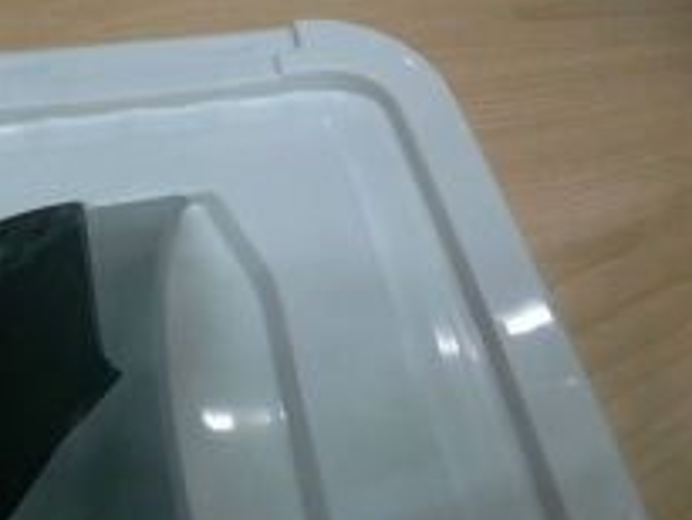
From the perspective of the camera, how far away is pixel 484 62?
224mm

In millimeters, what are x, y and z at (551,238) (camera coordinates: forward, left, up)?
(189, -54, 6)

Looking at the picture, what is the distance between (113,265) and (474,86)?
11.8 cm

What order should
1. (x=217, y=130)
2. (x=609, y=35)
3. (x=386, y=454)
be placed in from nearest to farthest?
(x=386, y=454), (x=217, y=130), (x=609, y=35)

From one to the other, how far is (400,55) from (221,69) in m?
0.050

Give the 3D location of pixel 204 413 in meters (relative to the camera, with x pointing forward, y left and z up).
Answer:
(0.157, 0.029, -0.032)

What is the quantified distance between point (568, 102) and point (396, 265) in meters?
0.084

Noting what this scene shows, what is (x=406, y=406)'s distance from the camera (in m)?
0.160

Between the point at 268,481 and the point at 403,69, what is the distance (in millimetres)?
114

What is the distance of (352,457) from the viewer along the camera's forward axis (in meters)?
0.155

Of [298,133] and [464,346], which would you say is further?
[298,133]

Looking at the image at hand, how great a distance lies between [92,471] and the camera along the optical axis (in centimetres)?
14.2

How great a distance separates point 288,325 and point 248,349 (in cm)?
1.1

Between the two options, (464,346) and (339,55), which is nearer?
(464,346)

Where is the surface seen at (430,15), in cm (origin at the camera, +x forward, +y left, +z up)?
(23.4, -2.8, 8.0)

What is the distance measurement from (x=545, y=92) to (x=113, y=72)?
125 mm

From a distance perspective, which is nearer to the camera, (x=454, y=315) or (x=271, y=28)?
(x=454, y=315)

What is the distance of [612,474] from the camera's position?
148mm

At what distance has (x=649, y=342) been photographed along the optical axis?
17.5 centimetres

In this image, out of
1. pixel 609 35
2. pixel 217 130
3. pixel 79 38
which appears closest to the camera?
pixel 217 130

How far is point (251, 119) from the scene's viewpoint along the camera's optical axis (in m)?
0.196

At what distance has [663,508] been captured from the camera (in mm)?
155

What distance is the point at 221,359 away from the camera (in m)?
0.163
